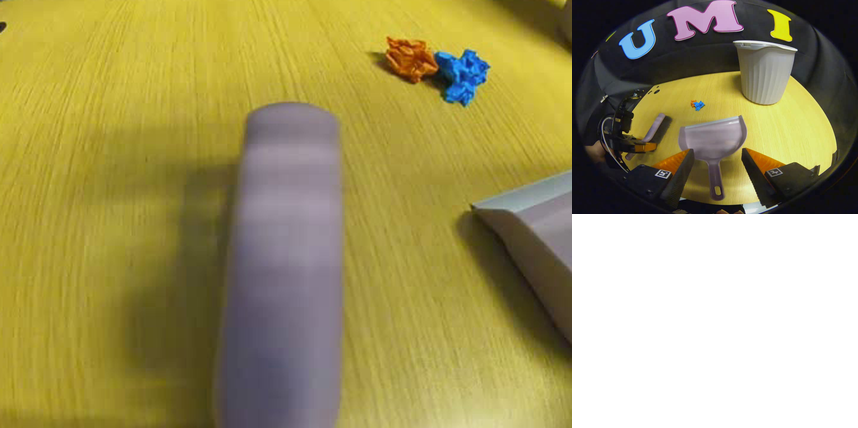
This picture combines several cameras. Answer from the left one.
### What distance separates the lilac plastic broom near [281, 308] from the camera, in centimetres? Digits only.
11.0

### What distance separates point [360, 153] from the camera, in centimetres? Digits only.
21.1

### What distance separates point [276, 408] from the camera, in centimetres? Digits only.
9.5

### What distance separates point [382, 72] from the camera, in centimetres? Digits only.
25.3

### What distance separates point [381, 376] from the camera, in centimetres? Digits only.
14.6

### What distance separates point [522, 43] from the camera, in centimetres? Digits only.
30.2

